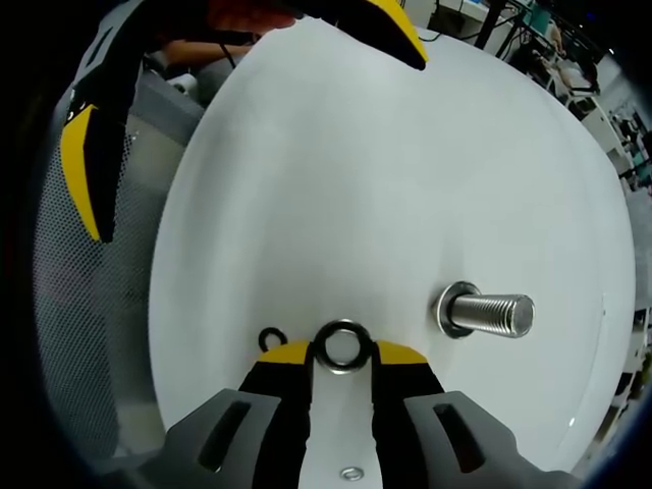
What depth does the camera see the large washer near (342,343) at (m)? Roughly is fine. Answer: 0.12
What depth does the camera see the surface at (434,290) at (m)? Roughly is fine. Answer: 0.13
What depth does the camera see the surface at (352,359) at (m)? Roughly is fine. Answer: 0.12
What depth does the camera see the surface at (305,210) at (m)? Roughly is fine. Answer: 0.14
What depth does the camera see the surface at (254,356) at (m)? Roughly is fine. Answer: 0.12
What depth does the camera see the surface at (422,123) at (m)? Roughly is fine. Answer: 0.15
